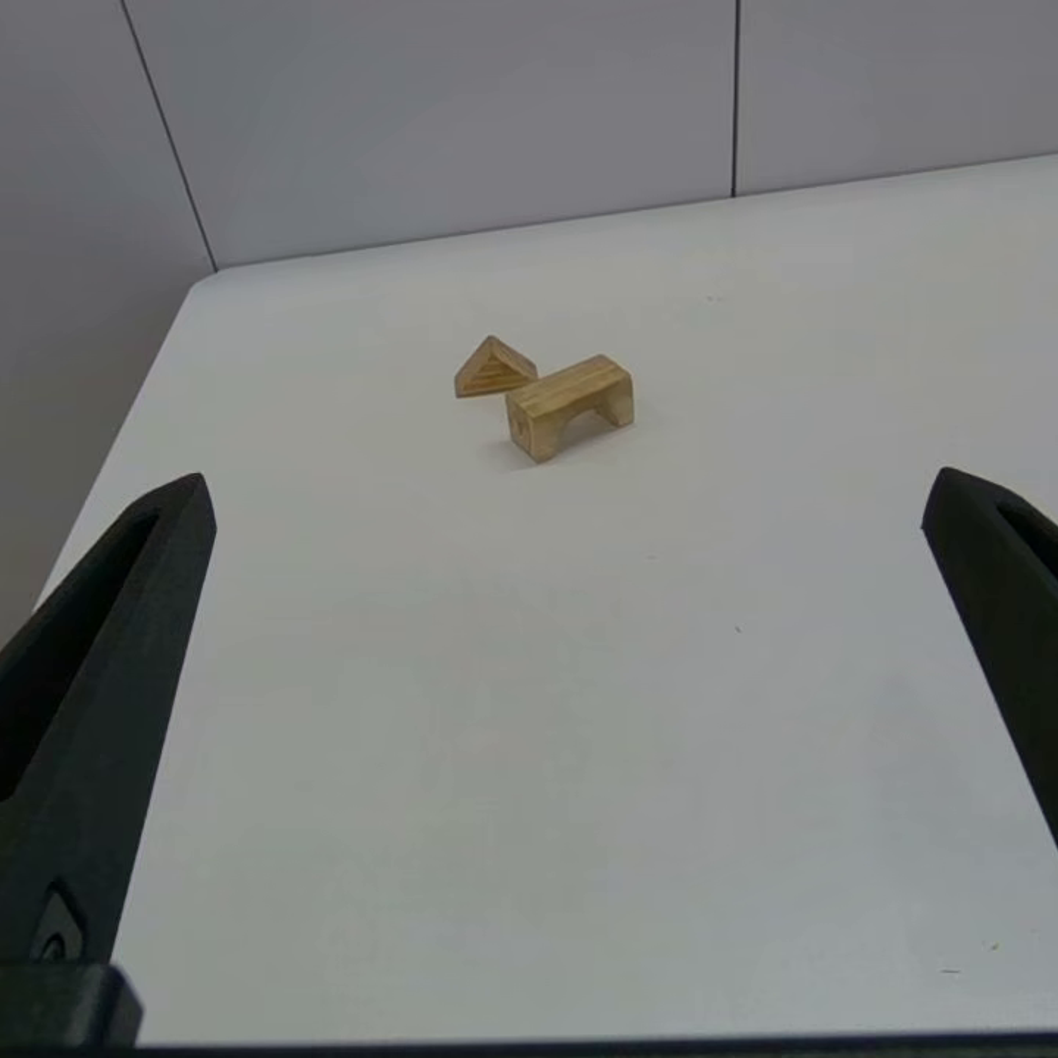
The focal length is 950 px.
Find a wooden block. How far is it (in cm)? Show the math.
Pixel: (588, 387)
Endpoints: (511, 432), (631, 382)
Size in pixels = sqrt((631 - 511)^2 + (432 - 382)^2) = 130 px
Real size ≈ 6.6 cm
Distance from the camera = focal length * real size / size in pixels = 950 * 6.6 / 130 = 48.2 cm
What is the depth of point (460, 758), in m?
0.356
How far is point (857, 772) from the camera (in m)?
0.330
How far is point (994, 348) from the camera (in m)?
0.516
